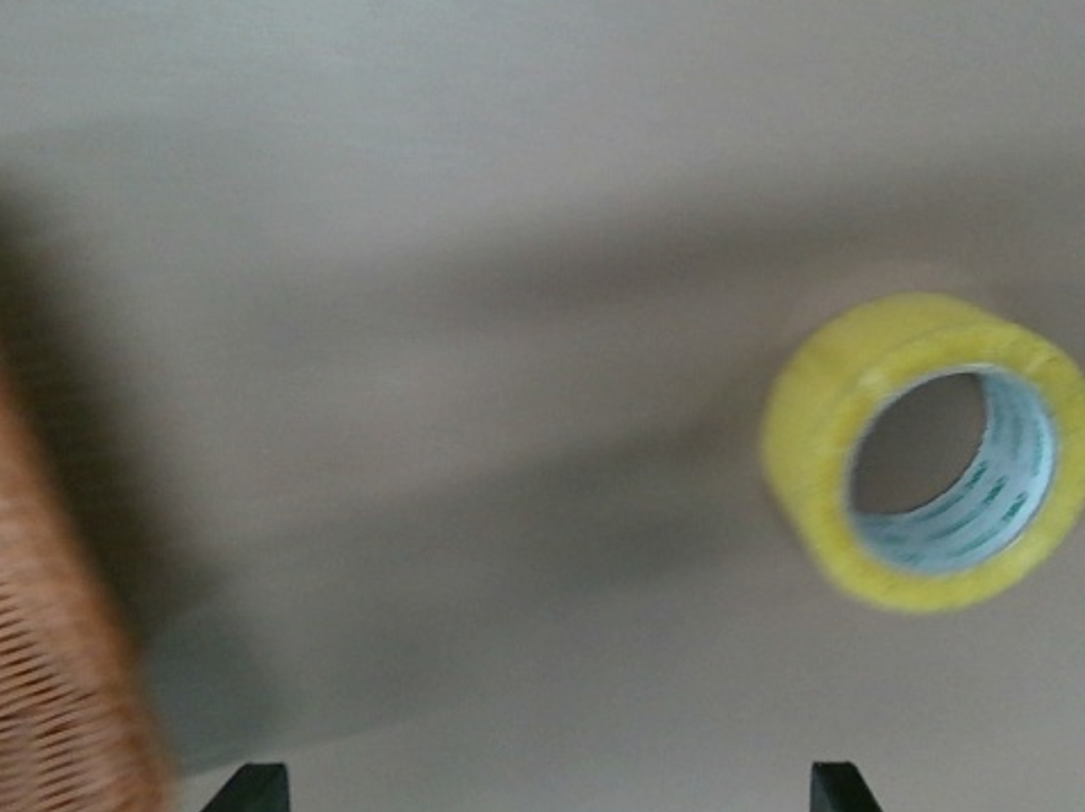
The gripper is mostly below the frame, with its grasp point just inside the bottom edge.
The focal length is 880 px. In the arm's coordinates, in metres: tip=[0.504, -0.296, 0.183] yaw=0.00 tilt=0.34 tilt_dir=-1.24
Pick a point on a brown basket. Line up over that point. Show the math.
Brown basket: pixel (17, 758)
Spot straight below the gripper: (523, 431)
Offset right in the picture ≈ -0.193 m
Offset up in the picture ≈ -0.107 m
Picture right, in the arm's axes = (cos(yaw), sin(yaw)) = (cos(0.00), sin(0.00)) = (1.000, 0.000)
Picture up, in the arm's axes = (-sin(yaw), cos(yaw)) = (0.000, 1.000)
Move = offset right · picture right + offset up · picture up = -0.193 · (1.000, 0.000) + (-0.107) · (0.000, 1.000) = (-0.193, -0.107) m
Goal = tip + move = (0.504, -0.296) + (-0.193, -0.107) = (0.311, -0.403) m
Distance to move = √((-0.193)² + (-0.107)²) = 0.221 m
Lined up before the move (within 0.02 m)? 0.221 ≥ 0.02, so no
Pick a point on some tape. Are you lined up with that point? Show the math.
Tape: pixel (947, 553)
Spot straight below the gripper: (523, 431)
Offset right in the picture ≈ 0.159 m
Offset up in the picture ≈ -0.050 m
Picture right, in the arm's axes = (cos(yaw), sin(yaw)) = (cos(0.00), sin(0.00)) = (1.000, 0.000)
Picture up, in the arm's axes = (-sin(yaw), cos(yaw)) = (0.000, 1.000)
Move = offset right · picture right + offset up · picture up = 0.159 · (1.000, 0.000) + (-0.050) · (0.000, 1.000) = (0.159, -0.050) m
Goal = tip + move = (0.504, -0.296) + (0.159, -0.050) = (0.663, -0.346) m
Distance to move = √(0.159² + (-0.050)²) = 0.167 m
Lined up (within 0.02 m)? 0.167 ≥ 0.02, so no
